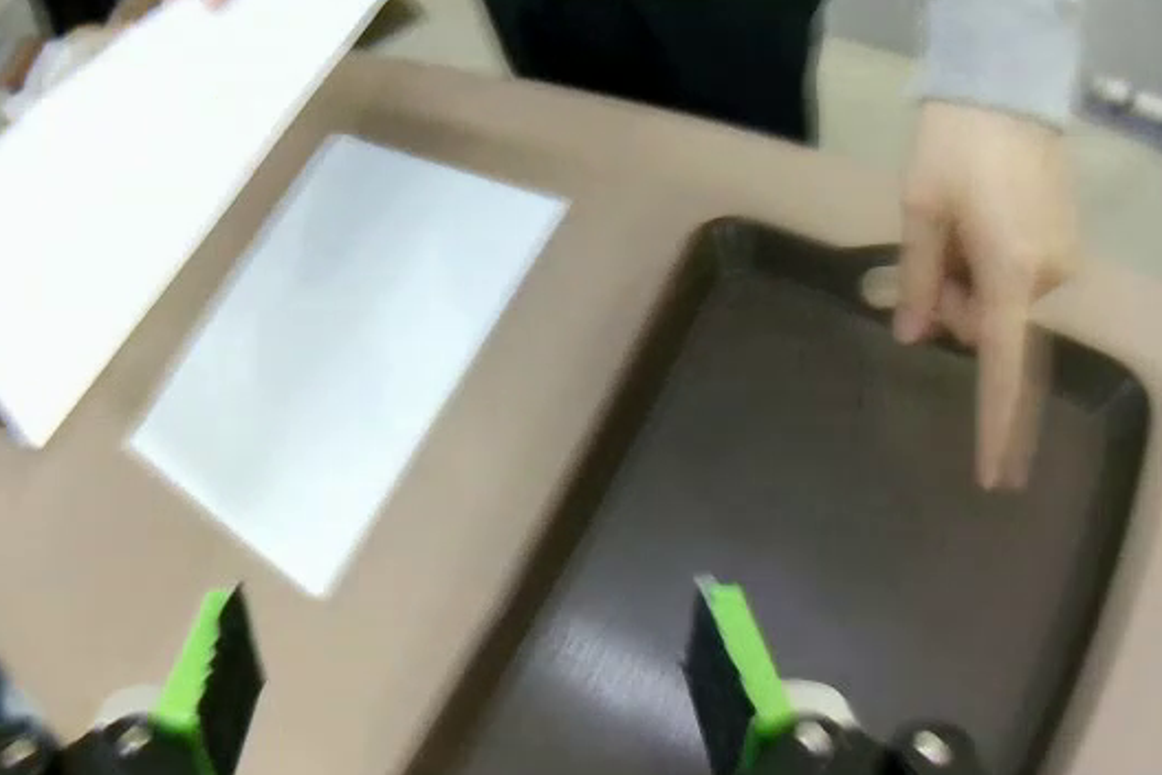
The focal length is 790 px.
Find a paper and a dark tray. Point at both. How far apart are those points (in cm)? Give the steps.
Paper: at (388, 263), depth ≈ 53.9 cm
Dark tray: at (784, 454), depth ≈ 39.2 cm
Gap in the image plane ≈ 25.0 cm
Depth gap = 53.9 − 39.2 = 14.7 cm
Total distance = √(gap in the image plane² + depth gap²) = √(25.0² + 14.7²) = 29.0 cm
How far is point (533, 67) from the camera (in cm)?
81.0
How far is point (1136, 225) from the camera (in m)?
1.185
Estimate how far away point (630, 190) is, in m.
0.502
